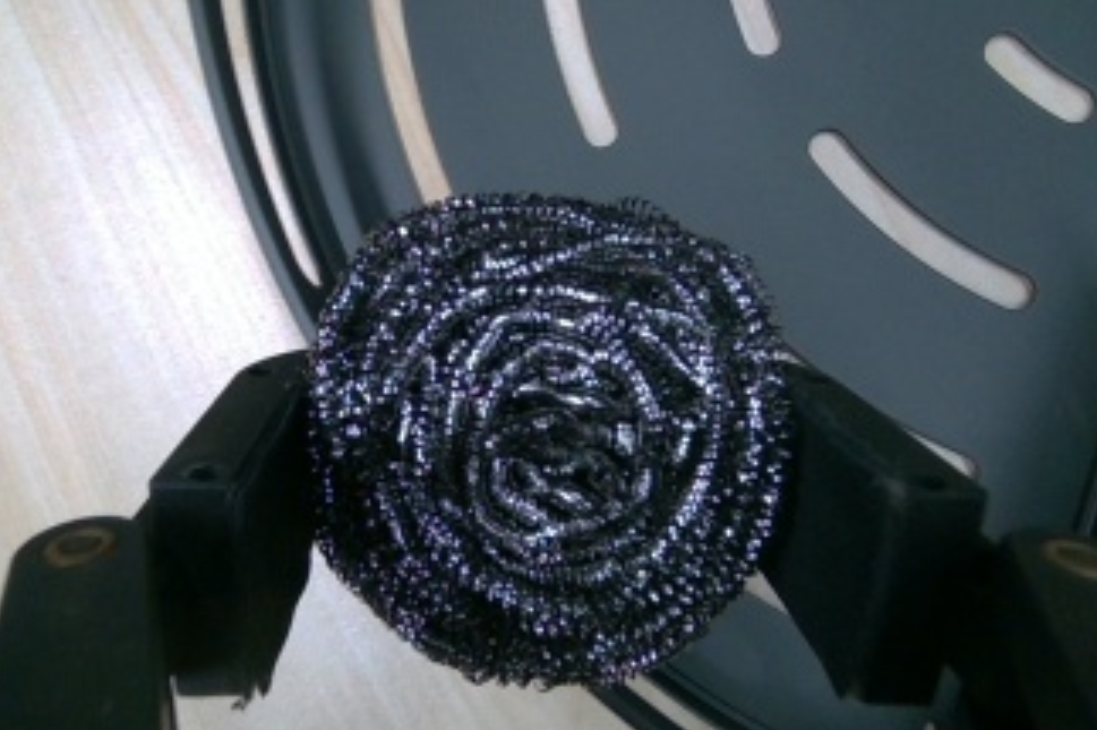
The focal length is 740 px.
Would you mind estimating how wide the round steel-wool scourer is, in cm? About 5.3 cm.
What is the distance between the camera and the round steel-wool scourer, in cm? About 7.9 cm.
